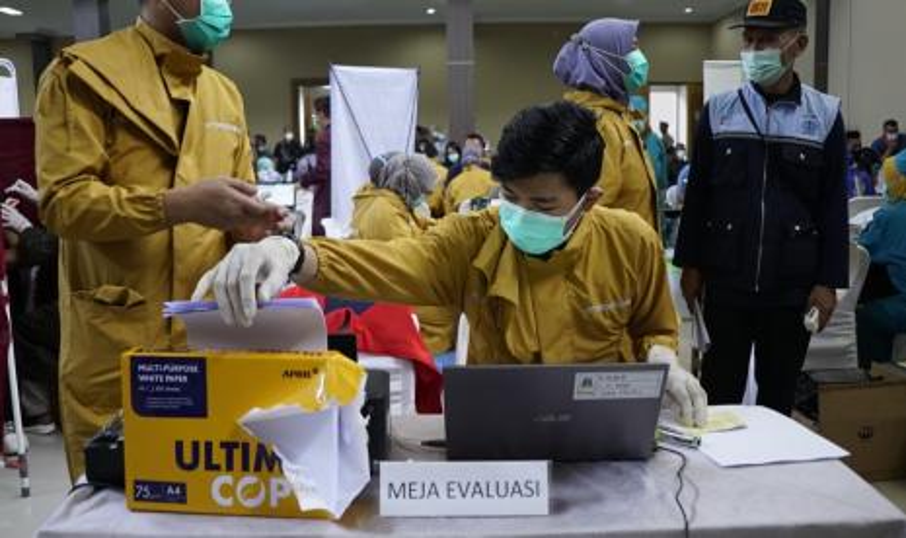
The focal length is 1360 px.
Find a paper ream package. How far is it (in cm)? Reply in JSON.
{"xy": [215, 439], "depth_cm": 204.7}
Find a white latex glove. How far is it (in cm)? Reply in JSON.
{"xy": [248, 275], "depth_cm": 206.4}
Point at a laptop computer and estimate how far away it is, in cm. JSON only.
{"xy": [552, 412], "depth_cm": 212.1}
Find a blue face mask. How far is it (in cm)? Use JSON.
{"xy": [536, 227], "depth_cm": 245.4}
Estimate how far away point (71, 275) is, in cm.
267.7
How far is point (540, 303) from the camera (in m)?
2.497
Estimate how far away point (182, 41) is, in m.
2.749
